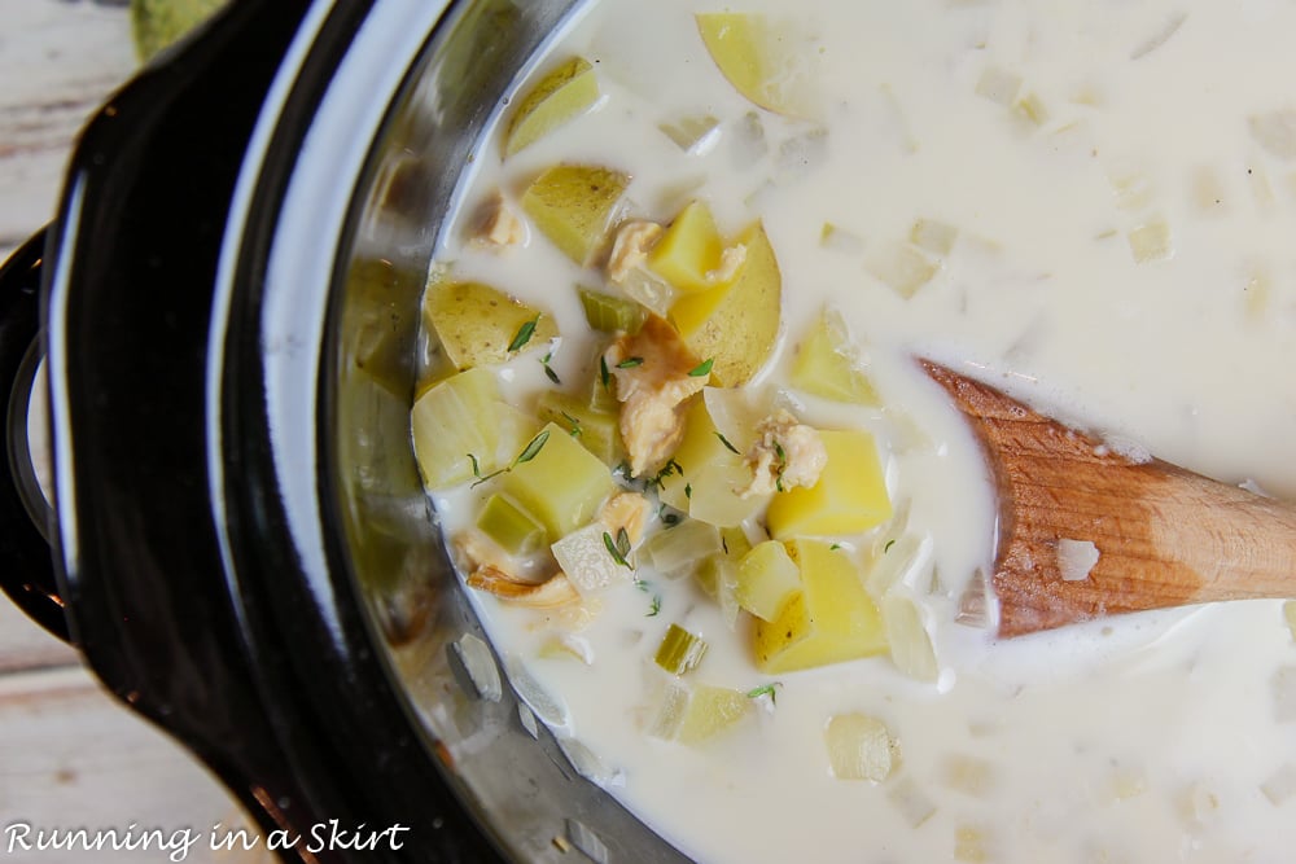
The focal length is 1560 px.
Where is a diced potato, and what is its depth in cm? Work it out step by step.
Location: (736, 314)
Opposite edges: (712, 378), (763, 227)
Size in the image = √((763 − 712)² + (378 − 227)²) = 159 px
True size ≈ 3.4 cm
Distance from the camera = focal length × true size / size in the image = 1560 × 3.4 / 159 = 33.4 cm
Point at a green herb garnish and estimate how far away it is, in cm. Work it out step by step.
Location: (516, 461)
Opposite edges: (472, 485), (548, 438)
Size in the image = √((548 − 472)² + (485 − 438)²) = 89 px
True size ≈ 1.9 cm
Distance from the camera = focal length × true size / size in the image = 1560 × 1.9 / 89 = 33.3 cm
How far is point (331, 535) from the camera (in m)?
0.294
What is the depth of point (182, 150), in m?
0.282
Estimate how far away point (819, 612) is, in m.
0.344
